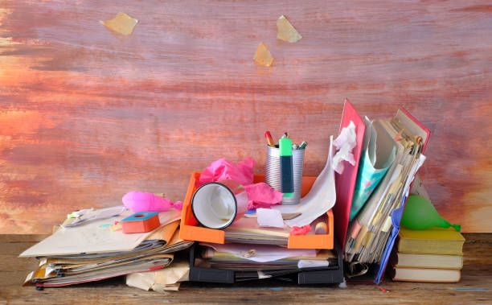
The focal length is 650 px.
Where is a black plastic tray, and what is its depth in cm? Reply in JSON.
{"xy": [301, 274], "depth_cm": 110.1}
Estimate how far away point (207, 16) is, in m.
1.308
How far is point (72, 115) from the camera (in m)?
1.332
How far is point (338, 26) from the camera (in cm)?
131.5
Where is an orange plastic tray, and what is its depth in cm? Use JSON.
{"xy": [219, 235], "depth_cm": 107.7}
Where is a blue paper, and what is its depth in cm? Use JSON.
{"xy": [371, 164], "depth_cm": 109.0}
